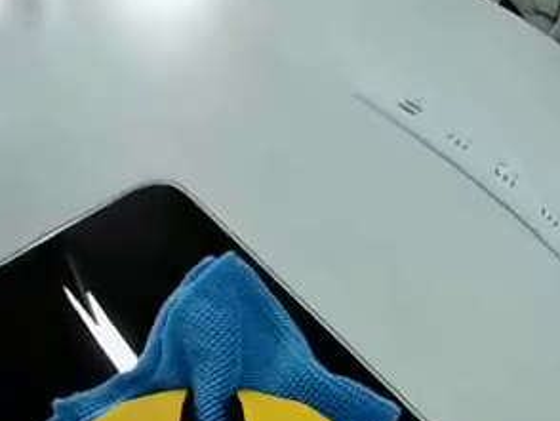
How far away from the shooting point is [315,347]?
0.150 m

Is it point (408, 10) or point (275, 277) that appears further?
point (408, 10)

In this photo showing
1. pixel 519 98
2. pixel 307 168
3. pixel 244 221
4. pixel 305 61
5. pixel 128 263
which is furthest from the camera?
pixel 519 98

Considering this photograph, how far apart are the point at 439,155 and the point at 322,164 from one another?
9.3cm

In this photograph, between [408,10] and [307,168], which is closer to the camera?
[307,168]

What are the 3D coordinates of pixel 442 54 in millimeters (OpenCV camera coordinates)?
(182, -162, 383)

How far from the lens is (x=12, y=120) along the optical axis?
0.211 meters

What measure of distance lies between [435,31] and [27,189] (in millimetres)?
462

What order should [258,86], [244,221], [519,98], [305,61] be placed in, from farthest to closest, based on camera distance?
[519,98] → [305,61] → [258,86] → [244,221]

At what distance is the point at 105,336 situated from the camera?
137 millimetres

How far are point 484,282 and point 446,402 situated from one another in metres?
0.073

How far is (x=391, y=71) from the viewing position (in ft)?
1.067

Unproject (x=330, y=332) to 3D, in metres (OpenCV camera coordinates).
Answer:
(0.022, 0.048, 0.157)

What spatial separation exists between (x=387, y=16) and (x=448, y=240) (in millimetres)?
329

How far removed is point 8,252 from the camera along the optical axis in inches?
6.04

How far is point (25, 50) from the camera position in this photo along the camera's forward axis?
0.272 meters

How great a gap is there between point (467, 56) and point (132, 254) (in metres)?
0.416

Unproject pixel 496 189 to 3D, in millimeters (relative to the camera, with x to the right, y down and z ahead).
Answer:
(150, -14, 247)

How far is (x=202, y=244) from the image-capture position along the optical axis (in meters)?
0.173

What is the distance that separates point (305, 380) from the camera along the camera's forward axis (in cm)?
11.7

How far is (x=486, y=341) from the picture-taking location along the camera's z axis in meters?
0.172

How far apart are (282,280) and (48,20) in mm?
343

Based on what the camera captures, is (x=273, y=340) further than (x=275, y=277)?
No
